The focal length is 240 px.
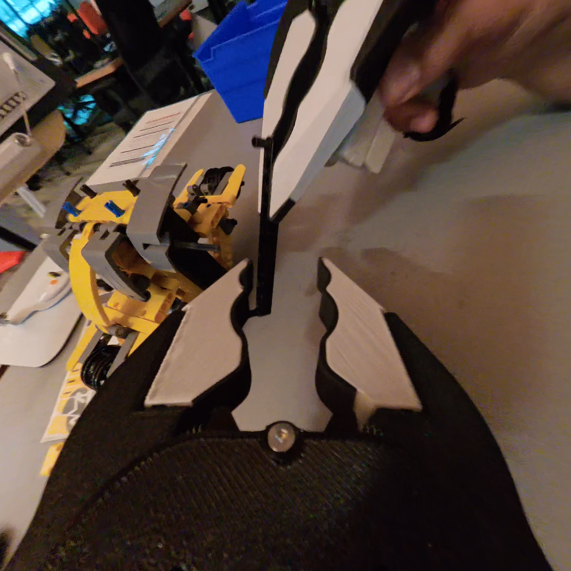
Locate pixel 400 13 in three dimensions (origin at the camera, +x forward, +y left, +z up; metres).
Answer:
(0.084, -0.040, 0.095)

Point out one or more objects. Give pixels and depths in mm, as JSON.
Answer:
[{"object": "black beam", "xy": [266, 229], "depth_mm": 131}, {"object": "grey tabletop", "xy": [447, 247], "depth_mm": 189}]

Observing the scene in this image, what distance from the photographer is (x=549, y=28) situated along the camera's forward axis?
12.9cm

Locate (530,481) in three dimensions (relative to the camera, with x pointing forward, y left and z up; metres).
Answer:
(0.117, -0.119, -0.096)

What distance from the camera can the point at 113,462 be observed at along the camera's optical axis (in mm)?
51

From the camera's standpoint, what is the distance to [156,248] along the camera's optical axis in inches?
4.75

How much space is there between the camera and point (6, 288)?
1.324 feet

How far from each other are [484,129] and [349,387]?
30.3 centimetres

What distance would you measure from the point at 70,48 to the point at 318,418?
2.677m

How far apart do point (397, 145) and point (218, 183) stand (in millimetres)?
200

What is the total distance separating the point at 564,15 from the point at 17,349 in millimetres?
567

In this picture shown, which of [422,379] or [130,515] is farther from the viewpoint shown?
[422,379]

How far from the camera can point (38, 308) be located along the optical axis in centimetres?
32.8

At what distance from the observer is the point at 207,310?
0.307 ft

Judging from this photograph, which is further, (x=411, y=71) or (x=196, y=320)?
(x=411, y=71)

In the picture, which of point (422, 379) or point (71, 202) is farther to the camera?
point (71, 202)

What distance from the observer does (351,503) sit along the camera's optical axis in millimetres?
43

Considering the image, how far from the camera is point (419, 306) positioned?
17.4 centimetres
